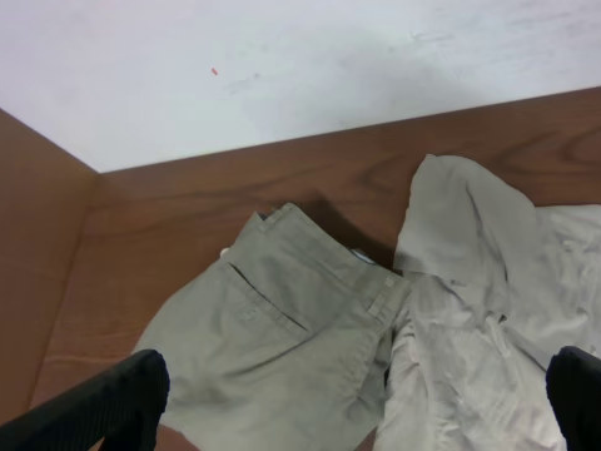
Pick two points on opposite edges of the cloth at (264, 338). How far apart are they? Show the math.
Real size: about 26.2 cm
Opposite edges: (185, 286), (381, 417)
Size in the image = sqrt((381 - 185)^2 + (417 - 286)^2) = 236 px
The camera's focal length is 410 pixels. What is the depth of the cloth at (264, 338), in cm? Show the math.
Depth = focal length * real size / size in the image = 410 * 26.2 / 236 = 45.5 cm
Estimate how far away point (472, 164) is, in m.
0.593
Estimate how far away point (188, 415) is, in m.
0.408
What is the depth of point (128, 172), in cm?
76.8
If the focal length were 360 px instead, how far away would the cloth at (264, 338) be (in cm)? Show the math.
Depth = focal length * real size / size in the image = 360 * 26.2 / 236 = 40.0 cm
